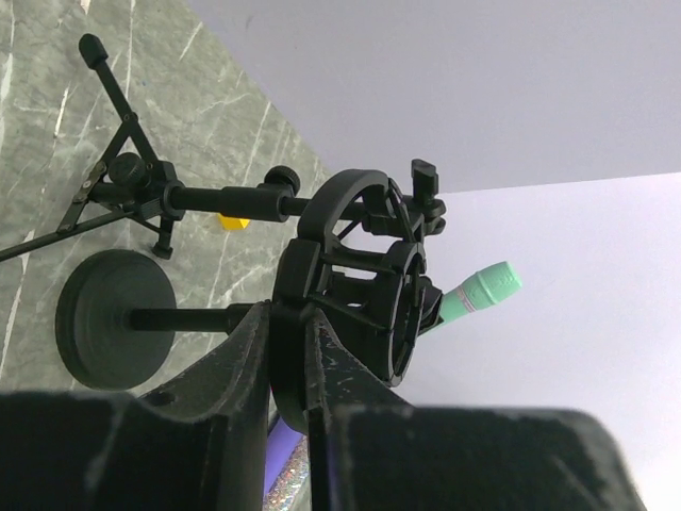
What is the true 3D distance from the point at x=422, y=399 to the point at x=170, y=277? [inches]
21.0 in
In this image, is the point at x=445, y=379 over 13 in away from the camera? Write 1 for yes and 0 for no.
1
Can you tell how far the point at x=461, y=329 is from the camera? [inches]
31.7 in
